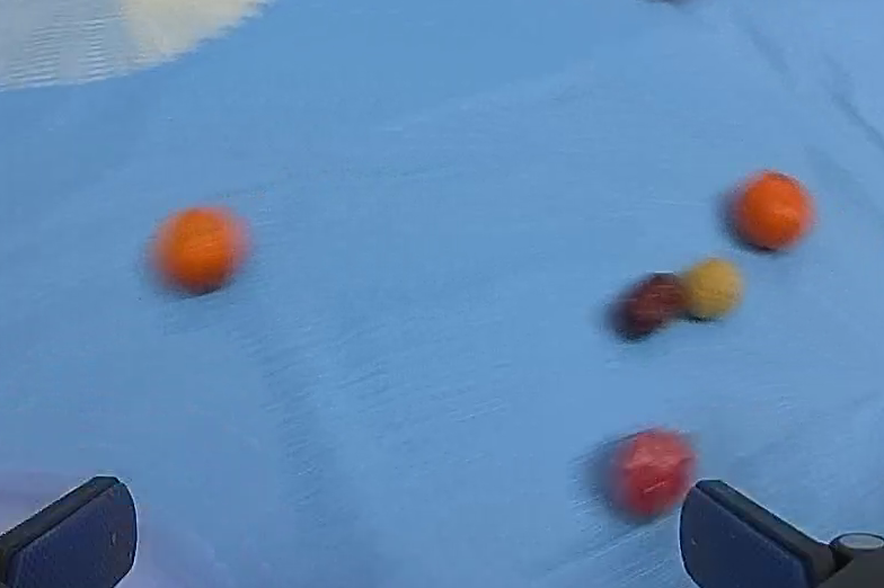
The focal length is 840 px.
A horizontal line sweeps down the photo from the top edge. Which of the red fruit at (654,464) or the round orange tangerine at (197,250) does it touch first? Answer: The round orange tangerine
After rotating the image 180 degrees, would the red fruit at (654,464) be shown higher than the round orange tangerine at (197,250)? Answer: Yes
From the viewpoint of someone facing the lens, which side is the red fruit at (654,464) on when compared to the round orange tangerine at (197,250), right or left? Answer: Left
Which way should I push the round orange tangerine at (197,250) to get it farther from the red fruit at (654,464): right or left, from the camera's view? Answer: Left
